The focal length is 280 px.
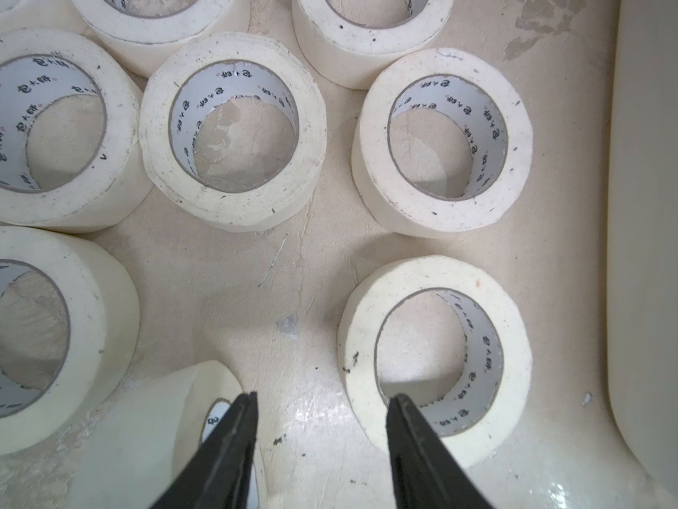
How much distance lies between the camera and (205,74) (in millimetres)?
173

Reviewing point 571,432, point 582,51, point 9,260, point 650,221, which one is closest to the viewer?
point 9,260

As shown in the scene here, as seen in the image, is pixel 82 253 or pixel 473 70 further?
pixel 473 70

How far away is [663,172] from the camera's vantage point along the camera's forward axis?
181 millimetres

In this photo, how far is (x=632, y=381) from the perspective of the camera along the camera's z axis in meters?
0.19

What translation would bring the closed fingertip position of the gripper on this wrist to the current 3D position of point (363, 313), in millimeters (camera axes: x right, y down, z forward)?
(18, -16, 74)

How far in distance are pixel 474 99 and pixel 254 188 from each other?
159mm

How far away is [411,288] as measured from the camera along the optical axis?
175mm

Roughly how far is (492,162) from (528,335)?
0.12m

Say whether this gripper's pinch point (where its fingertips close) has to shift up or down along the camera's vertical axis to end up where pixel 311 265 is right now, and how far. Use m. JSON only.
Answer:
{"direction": "up", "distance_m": 0.041}

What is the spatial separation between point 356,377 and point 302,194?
10.7 centimetres

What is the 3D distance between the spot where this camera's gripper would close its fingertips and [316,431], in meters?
0.12

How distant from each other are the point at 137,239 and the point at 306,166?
0.13 m

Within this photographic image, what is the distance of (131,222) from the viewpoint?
0.19 m

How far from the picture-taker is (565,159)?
230mm

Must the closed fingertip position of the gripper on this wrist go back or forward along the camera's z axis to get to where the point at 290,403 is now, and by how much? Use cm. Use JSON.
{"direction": "forward", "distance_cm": 9.7}

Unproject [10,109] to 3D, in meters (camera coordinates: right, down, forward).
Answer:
(-0.216, -0.089, 0.174)

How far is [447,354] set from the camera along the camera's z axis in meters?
0.21

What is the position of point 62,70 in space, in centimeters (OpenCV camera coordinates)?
(-17.8, -11.1, 17.2)

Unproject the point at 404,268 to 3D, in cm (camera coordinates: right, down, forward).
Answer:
(3.9, 0.8, 17.5)

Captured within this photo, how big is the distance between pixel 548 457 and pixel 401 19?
32.6cm

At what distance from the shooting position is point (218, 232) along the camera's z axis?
197mm

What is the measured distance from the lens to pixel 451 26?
22.9 centimetres

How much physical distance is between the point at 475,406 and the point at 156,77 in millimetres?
270

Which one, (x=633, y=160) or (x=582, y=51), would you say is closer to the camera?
(x=633, y=160)

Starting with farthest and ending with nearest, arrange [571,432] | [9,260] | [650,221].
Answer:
[571,432]
[650,221]
[9,260]

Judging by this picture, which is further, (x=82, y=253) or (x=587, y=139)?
(x=587, y=139)
